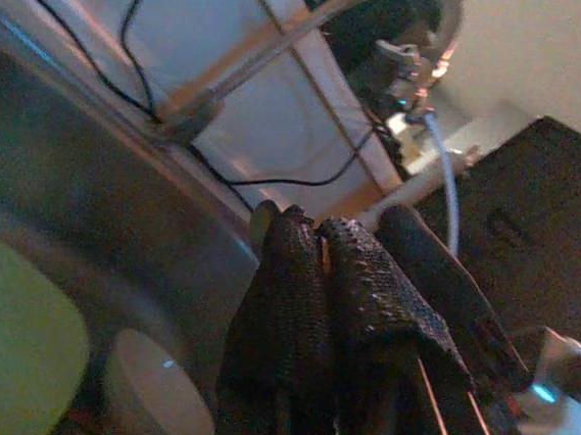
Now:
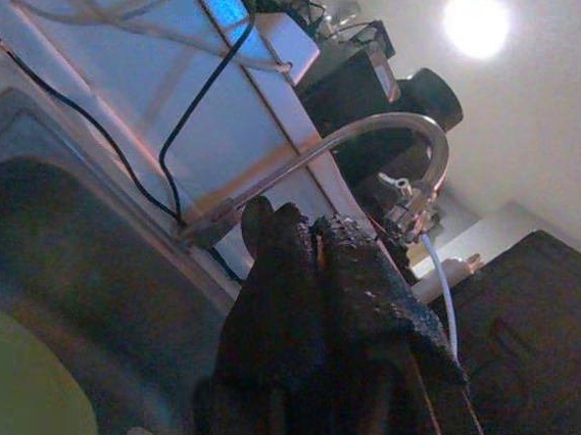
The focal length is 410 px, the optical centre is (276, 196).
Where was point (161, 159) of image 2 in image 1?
[124, 43]
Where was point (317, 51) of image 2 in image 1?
out of view
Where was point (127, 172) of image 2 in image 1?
[84, 58]
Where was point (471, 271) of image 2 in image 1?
[469, 163]
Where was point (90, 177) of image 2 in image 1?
[36, 61]
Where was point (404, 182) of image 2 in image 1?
[410, 48]
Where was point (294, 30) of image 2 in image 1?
out of view
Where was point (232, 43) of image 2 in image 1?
out of view
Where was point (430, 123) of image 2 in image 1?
out of view
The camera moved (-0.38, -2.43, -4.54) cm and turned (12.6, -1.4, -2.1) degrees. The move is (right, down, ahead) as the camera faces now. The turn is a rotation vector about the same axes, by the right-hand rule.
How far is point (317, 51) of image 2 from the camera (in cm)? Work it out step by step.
In image 1: out of view, so can't triangulate
Depth by eye ≈ 47.2 cm
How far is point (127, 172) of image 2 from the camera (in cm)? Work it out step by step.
In image 1: (84, 58)
Lens distortion: small
With the camera's turn undone = (84, 58) rotated by (-12.6, 1.4, 2.1) degrees = (108, 148)
Disparity in y = 148 - 172 = -24 px
Pixels from centre = 148 - 196 = -48 px
Depth = (focal length * move down - pixels from centre * move ahead) / disparity = (410 * (-2.43) - (-48) * (-4.54)) / (-24) = (-996.3 - 217.92) / (-24) = -1214.22 / (-24) = 50.6 cm
